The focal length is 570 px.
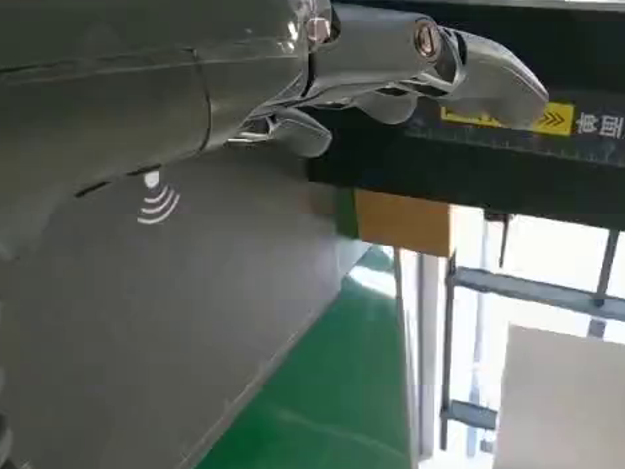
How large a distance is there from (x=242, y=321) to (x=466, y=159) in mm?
220

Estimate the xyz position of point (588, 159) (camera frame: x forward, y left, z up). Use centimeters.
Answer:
(38.0, -19.3, 5.3)

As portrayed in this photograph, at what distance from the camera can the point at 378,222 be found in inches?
25.98

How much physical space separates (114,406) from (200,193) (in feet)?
0.476

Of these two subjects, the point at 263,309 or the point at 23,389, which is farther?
the point at 263,309

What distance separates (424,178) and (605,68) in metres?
0.157

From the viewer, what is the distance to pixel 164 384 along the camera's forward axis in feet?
1.295

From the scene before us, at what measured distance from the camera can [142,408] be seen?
0.377 metres

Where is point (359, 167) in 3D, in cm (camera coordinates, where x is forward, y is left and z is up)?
(47.8, -4.1, 5.5)

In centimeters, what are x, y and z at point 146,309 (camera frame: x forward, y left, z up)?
(37.0, 10.0, -4.7)

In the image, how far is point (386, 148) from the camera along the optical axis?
0.459 meters

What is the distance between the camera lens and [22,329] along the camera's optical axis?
0.961 ft

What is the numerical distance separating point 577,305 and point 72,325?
2739 millimetres

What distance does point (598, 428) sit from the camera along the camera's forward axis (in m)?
2.530

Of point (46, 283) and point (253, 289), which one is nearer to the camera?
point (46, 283)

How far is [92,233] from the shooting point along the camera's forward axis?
325mm

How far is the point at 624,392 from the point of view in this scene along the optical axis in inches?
95.36

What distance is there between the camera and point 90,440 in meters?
0.340

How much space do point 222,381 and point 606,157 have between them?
332mm

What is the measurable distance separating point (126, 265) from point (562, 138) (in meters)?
0.296

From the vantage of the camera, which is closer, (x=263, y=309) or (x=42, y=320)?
(x=42, y=320)
